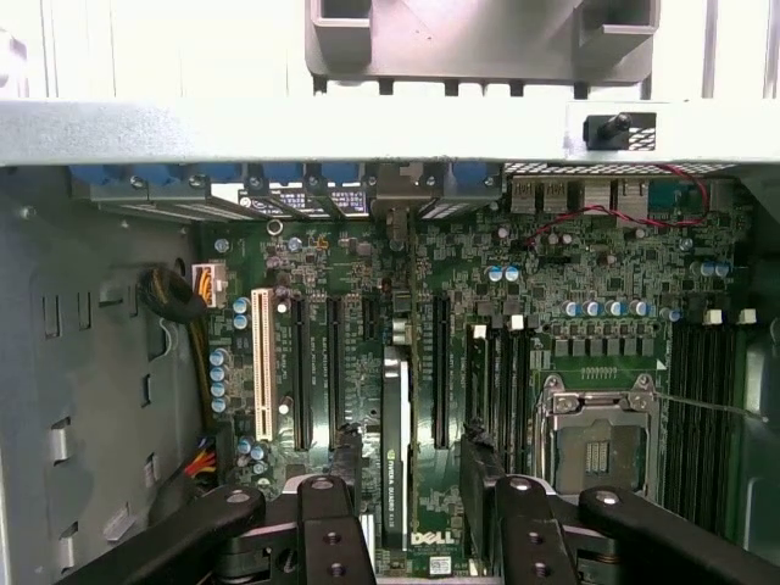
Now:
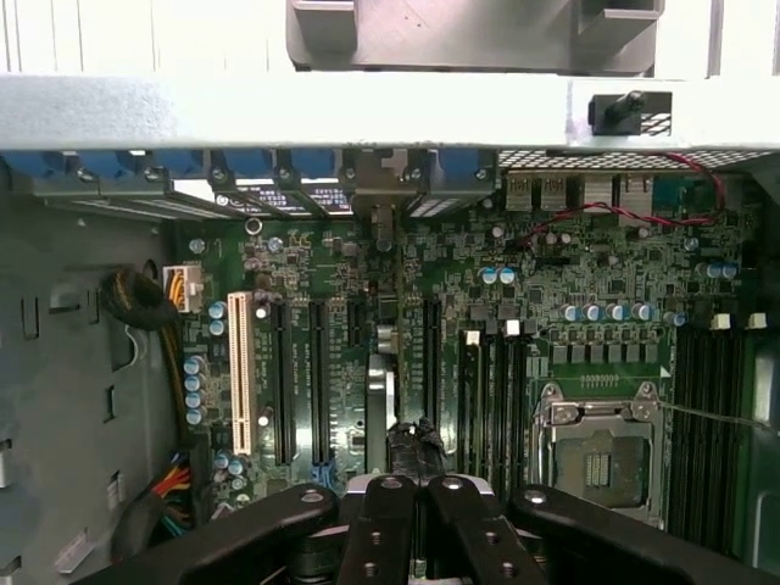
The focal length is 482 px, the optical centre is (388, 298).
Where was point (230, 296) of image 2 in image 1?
[254, 292]
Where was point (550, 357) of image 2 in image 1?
[552, 350]
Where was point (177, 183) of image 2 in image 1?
[213, 188]
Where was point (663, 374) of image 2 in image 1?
[659, 367]
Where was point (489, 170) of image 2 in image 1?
[496, 177]
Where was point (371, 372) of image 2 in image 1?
[386, 362]
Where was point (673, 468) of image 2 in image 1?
[668, 455]
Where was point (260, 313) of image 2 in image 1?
[281, 308]
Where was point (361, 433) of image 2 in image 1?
[375, 421]
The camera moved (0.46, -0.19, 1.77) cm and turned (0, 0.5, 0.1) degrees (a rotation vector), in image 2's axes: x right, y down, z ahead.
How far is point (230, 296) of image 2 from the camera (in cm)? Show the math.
In image 1: (254, 292)
Lens distortion: small
With the camera's turn undone = (254, 292) rotated by (0, -0.5, -0.1) degrees = (249, 292)
Disparity in x = 249 - 230 = 19 px
Pixels from centre = 249 - 388 = -139 px
Depth = (focal length * move right - pixels from centre * move ahead) / disparity = (482 * 0.46 - (-139) * 1.77) / 19 = (221.72 - (-246.03)) / 19 = 467.75 / 19 = 24.6 cm
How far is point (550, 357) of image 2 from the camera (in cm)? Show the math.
In image 1: (552, 350)
Lens distortion: small
With the camera's turn undone = (552, 350) rotated by (0, -0.5, -0.1) degrees = (547, 350)
Disparity in y = 350 - 357 = -7 px, too small to triangulate
Depth by eye ~ 26.7 cm
